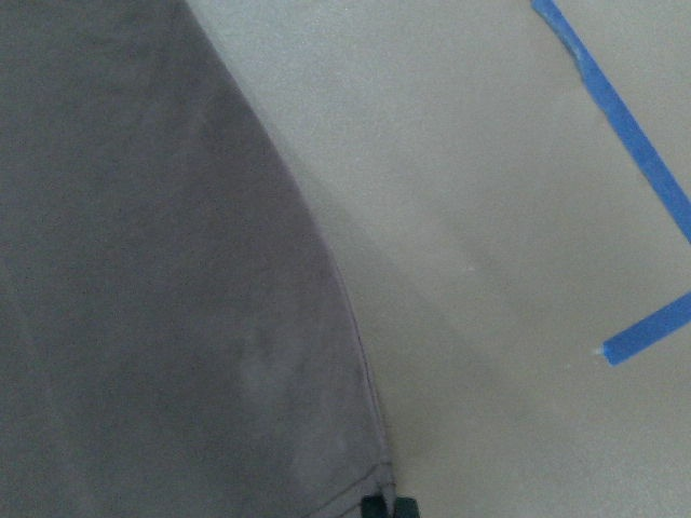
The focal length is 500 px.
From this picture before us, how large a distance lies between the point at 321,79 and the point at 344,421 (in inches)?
5.74

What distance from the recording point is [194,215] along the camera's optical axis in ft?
0.702

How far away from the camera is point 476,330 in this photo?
202mm

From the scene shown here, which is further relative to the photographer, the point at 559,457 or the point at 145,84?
the point at 145,84

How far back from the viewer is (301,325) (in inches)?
8.00

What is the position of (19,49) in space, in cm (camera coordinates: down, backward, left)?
(-9.6, -22.8, 15.0)

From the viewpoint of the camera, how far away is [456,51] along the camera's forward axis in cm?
22.0

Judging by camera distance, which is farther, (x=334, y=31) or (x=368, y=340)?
(x=334, y=31)

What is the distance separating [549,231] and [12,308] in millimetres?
227

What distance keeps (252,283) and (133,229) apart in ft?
0.188

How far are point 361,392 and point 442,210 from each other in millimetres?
82

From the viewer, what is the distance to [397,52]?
8.71 inches

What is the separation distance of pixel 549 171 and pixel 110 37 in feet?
0.672

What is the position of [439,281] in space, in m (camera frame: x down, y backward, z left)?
(0.010, -0.206, -0.038)

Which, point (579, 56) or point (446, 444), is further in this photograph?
point (579, 56)

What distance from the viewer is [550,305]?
7.97 inches

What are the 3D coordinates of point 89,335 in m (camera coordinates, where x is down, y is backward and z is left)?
(0.032, -0.208, 0.107)

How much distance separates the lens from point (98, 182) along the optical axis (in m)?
0.218

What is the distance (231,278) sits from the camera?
8.20 inches

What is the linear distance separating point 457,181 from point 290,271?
0.261ft

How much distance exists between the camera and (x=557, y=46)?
218 millimetres
